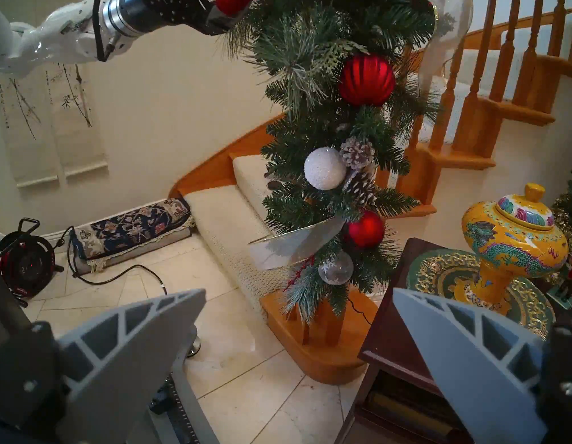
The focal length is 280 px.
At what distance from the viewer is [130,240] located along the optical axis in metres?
1.501

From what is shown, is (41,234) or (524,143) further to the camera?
(41,234)

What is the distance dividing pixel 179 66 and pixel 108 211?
943 millimetres

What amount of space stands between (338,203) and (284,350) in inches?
32.84

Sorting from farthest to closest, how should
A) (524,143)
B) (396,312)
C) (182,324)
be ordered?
(524,143)
(396,312)
(182,324)

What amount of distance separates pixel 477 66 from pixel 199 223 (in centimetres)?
149.4

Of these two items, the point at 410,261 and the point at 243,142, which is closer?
the point at 410,261

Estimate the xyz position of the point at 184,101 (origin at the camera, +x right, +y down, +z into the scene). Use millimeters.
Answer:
(-596, -701, 1570)

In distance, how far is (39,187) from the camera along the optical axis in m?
1.316

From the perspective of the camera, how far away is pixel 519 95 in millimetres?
774

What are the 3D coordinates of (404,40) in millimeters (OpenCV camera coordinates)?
(148, -230, 314)

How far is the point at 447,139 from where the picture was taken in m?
0.930

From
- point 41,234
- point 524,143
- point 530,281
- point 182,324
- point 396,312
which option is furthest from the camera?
point 41,234

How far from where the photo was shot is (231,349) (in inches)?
42.63

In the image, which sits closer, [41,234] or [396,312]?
[396,312]

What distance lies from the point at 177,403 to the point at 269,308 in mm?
434

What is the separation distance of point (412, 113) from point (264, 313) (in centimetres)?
93.7

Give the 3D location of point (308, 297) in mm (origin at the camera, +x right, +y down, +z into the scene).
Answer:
(50, 176, 636)

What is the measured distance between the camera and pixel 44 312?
1157mm

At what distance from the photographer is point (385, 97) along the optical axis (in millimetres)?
347

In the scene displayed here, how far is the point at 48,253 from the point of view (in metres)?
1.306

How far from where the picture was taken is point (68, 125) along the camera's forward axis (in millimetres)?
1279

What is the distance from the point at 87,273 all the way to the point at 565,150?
2.172 meters
